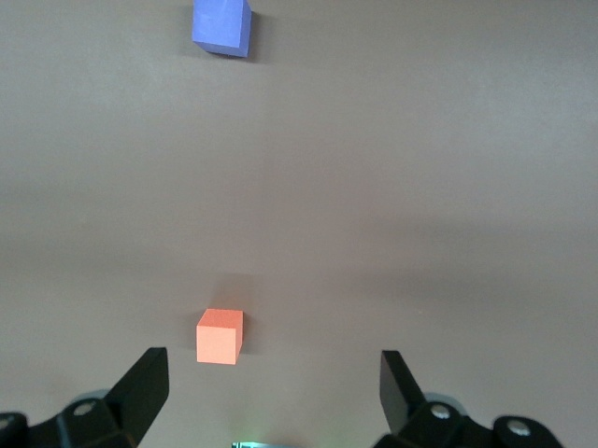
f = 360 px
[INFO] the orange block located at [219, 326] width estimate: 0.07 m.
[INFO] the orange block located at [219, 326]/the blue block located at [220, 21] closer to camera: The blue block.
